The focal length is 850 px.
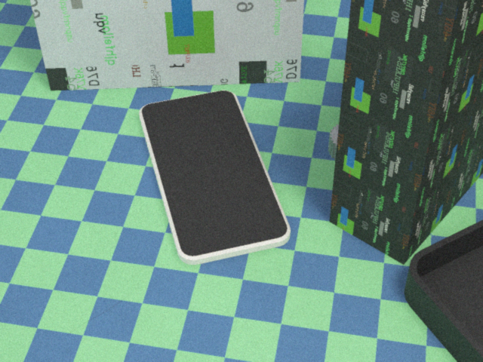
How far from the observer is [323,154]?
633 millimetres

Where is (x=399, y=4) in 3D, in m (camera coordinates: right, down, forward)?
(0.081, -0.090, 0.436)

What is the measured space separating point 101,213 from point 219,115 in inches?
4.82

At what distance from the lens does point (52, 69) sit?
670mm

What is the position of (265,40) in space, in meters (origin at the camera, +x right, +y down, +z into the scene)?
(0.018, -0.108, 0.658)

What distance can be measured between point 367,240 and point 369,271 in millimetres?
23

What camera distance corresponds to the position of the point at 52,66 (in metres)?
0.67

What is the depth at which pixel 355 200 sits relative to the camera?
0.55 meters

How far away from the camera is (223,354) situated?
1.692 ft

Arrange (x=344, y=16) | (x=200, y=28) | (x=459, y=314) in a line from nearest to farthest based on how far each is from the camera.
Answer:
(x=459, y=314), (x=200, y=28), (x=344, y=16)

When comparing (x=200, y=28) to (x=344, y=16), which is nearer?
(x=200, y=28)

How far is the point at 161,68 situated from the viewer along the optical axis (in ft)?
2.21

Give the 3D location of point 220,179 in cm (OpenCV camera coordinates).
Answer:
(-1.5, -0.1, 60.5)

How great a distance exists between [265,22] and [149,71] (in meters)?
0.10

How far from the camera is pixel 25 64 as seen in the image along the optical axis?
2.329 feet

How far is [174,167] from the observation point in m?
0.61

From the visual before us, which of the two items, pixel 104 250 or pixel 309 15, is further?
pixel 309 15

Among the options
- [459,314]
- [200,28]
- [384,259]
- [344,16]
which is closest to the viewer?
[459,314]

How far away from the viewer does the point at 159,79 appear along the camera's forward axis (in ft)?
2.24

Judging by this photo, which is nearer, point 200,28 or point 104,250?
point 104,250

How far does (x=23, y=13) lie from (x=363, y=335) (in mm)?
433

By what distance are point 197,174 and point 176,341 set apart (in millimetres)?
134

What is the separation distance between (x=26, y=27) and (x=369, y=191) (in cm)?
36.6
